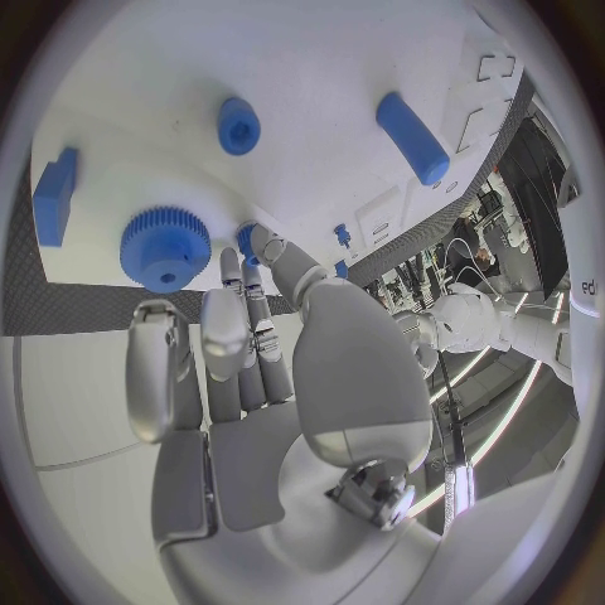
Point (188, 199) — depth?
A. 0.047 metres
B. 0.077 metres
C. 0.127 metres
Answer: B. 0.077 metres
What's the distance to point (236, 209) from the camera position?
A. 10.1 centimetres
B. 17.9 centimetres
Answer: A. 10.1 centimetres
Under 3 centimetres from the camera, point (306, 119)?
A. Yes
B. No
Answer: B. No
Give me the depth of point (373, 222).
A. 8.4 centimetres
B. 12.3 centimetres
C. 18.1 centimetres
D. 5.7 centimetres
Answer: C. 18.1 centimetres
